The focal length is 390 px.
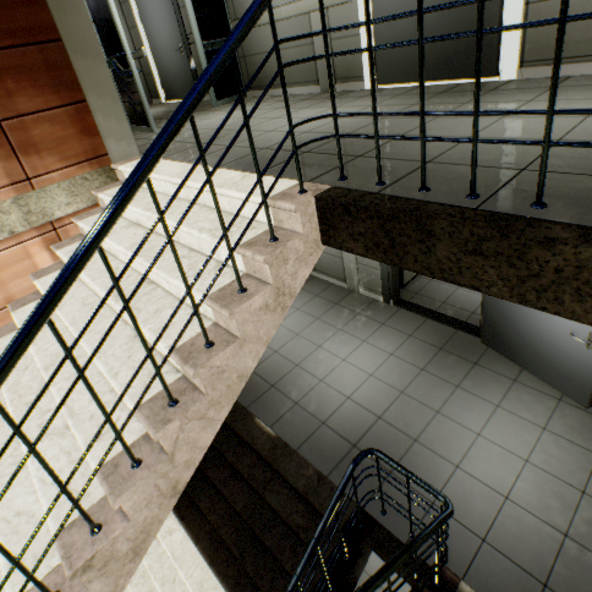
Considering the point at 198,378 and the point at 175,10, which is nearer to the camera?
the point at 198,378

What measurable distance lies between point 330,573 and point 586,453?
2.89 meters

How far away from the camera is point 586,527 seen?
12.4 ft

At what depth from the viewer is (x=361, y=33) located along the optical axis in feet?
15.1

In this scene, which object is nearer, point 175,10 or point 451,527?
point 451,527

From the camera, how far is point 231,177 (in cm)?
263

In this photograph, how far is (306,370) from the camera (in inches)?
234

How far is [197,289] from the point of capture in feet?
7.13

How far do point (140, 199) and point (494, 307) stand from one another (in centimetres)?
450

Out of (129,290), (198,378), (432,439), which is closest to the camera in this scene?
(198,378)

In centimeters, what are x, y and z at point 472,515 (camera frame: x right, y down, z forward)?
(170, 209, 402)

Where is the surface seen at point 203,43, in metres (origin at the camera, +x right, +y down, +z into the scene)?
(-1.48, -4.05, 5.87)

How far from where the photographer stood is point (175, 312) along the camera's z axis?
1828mm

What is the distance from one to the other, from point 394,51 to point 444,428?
4.51 meters

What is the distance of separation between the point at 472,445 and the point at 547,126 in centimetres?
406

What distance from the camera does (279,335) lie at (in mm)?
6697

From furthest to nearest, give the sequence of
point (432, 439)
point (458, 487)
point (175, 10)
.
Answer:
point (175, 10) > point (432, 439) > point (458, 487)

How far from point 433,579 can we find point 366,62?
5.48m

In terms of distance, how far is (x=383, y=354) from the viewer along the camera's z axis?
5937 mm

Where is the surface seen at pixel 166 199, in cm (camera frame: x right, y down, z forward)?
(-103, -78, 306)

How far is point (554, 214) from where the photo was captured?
147cm

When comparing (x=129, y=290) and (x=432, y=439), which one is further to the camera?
(x=432, y=439)

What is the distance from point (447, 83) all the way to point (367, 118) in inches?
59.3
